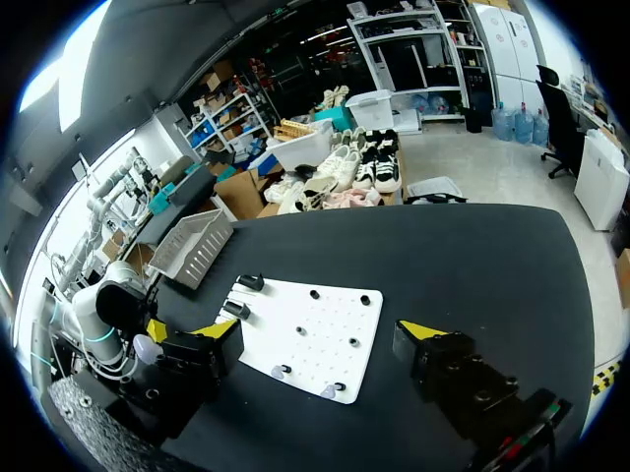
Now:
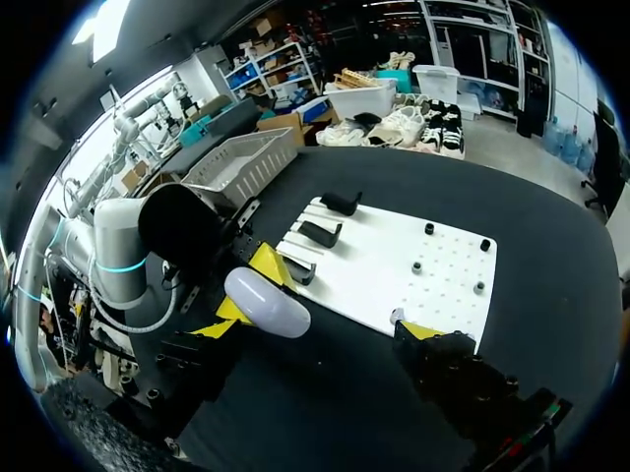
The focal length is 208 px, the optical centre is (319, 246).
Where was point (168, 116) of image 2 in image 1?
[135, 187]
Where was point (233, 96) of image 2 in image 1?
[196, 155]
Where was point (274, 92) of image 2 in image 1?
[232, 147]
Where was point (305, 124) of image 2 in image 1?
[261, 177]
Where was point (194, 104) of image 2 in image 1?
[155, 177]
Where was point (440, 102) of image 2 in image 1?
[374, 132]
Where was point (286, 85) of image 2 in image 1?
[242, 137]
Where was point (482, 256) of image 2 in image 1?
[363, 310]
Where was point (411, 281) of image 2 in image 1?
[298, 342]
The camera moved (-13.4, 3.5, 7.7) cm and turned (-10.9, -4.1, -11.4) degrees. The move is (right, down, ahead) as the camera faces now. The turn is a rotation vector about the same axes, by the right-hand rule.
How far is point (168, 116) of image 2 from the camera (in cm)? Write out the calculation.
In image 1: (135, 187)
Lens distortion: too large to triangulate
Depth ≈ 126.4 cm
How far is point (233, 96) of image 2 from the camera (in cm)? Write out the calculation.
In image 1: (196, 155)
Lens distortion: too large to triangulate
Depth ≈ 362.0 cm
